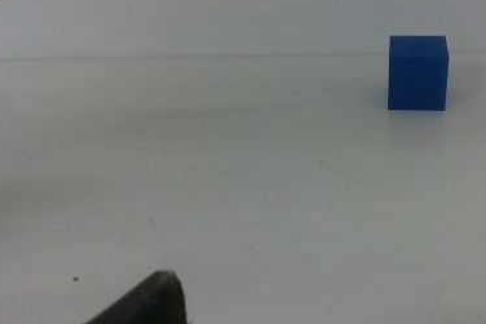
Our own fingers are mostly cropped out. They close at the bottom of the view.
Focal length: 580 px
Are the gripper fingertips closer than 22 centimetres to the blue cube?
no
